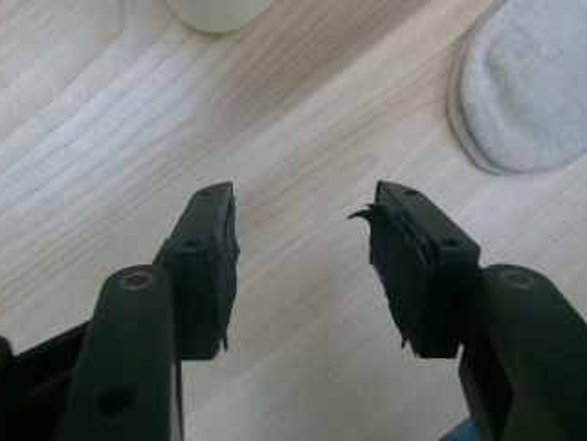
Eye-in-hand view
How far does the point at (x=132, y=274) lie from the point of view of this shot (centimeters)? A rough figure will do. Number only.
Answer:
8
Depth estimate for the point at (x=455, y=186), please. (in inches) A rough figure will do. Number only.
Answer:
8
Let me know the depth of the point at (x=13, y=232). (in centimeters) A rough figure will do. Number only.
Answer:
18
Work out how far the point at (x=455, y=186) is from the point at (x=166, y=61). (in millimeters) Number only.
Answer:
148
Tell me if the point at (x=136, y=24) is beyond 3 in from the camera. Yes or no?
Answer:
yes
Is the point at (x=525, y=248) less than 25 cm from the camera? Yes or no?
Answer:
yes
